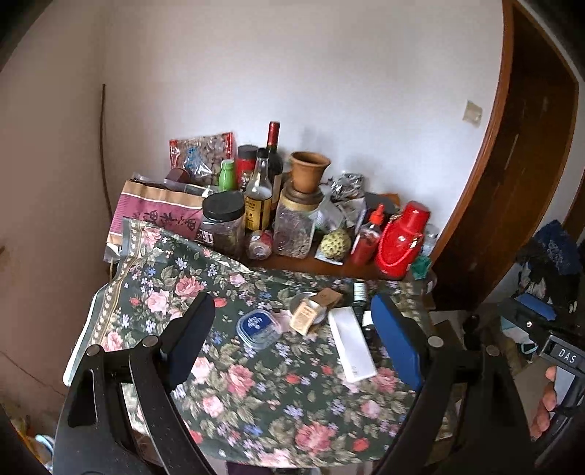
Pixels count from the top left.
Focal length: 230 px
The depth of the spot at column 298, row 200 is 46.4 centimetres.
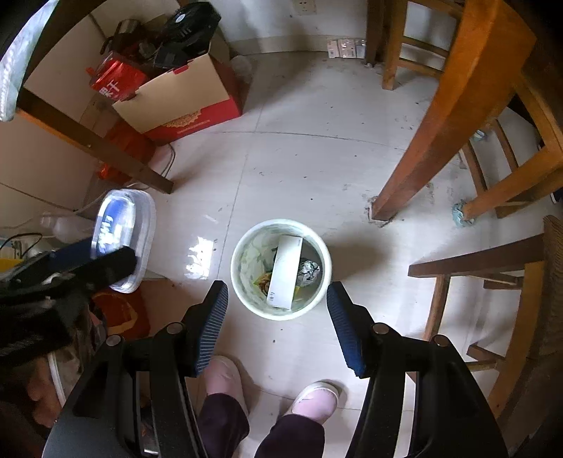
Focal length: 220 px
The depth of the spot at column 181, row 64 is 40.2 centimetres.
